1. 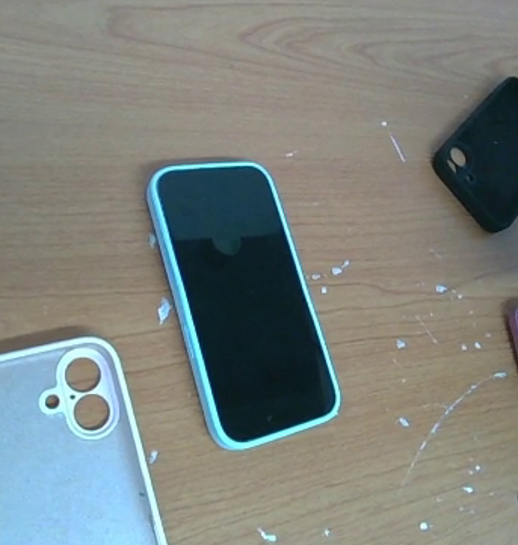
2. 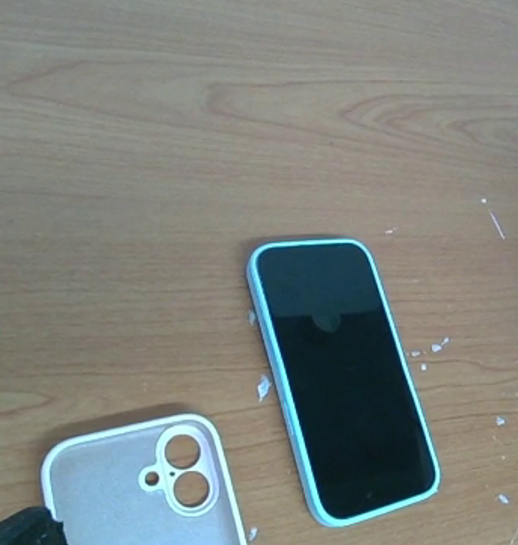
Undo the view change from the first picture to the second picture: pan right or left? right
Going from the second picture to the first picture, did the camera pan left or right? right
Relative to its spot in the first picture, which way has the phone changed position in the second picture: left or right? right
